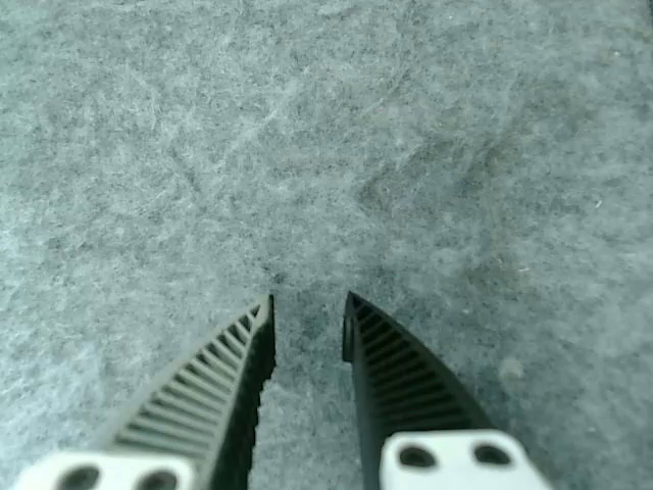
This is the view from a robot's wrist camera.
Measure how far the spot at (70, 326) and the spot at (179, 230) are from each other. [centimetres] Tell me briefly.
=> Around 4.8 centimeters, point to point.
Where along the depth axis is the spot at (179, 230), counting from the camera in centimetres? Tell me briefly.
=> It's roughly 15.4 centimeters from the lens.
Could you estimate how far the spot at (114, 214) is from the camera in centimetres? Tell me briefly.
=> Approximately 16.0 centimeters.
what is distance between the spot at (114, 214) and the spot at (43, 80)
[centimetres] Tell me briefly.
=> Straight line: 6.4 centimeters.
